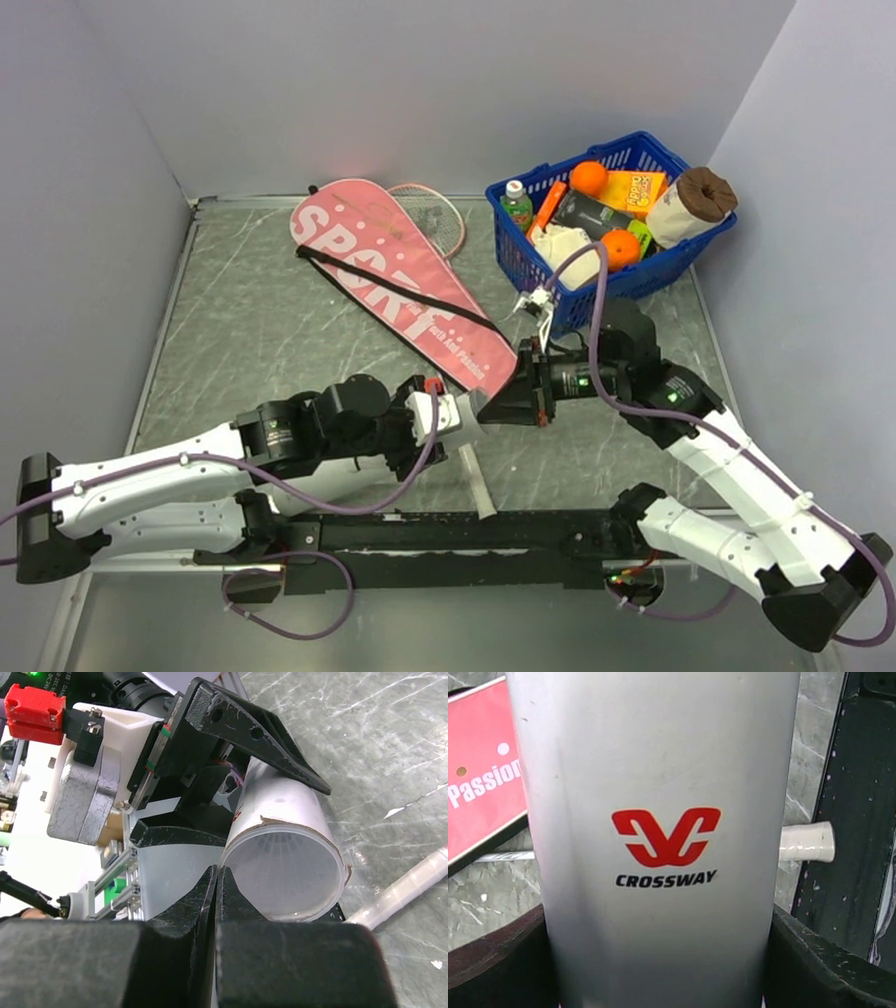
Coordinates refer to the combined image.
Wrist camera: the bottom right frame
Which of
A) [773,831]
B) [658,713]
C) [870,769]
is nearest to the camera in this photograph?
[658,713]

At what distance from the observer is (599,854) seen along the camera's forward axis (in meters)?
0.081

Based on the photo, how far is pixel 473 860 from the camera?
0.341 meters

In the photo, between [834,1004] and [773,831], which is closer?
[834,1004]

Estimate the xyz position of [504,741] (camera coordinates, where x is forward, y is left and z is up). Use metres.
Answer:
(0.341, 0.137, 0.080)

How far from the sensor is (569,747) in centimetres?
7.4

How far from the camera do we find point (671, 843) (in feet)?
0.261

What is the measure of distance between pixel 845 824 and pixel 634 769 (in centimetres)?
29.0

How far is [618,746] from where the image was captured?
7.2cm

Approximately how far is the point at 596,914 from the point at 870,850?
0.286 meters

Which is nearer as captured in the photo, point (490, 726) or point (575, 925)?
point (575, 925)

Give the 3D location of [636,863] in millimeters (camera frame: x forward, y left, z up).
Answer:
(81, 7, -5)

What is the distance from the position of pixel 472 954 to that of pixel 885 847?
0.308 meters

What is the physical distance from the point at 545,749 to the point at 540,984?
0.214ft

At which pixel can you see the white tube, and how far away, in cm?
(665,868), 8.1 cm

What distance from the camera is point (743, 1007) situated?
107 millimetres

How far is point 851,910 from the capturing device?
30.9 centimetres

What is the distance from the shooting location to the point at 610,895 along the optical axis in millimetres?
85
